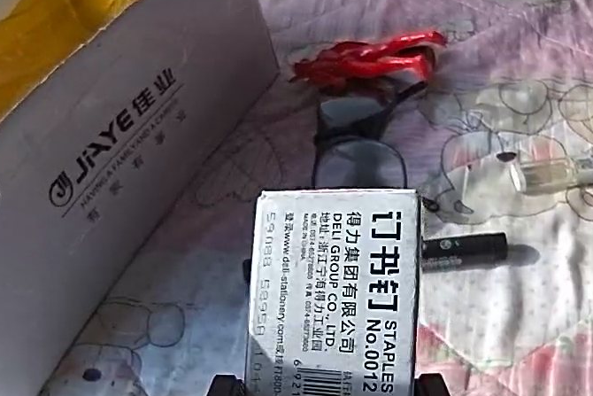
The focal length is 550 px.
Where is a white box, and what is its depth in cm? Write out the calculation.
Pixel: (331, 339)
Edges: (248, 343), (413, 351)
Span in the image = √((413 − 248)² + (351 − 343)²) = 165 px
Physical span ≈ 3.6 cm
Depth = focal length × physical span / span in the image = 550 × 3.6 / 165 = 12.0 cm
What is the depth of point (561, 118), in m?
0.32
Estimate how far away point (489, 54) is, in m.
0.37
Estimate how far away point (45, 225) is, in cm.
25.1
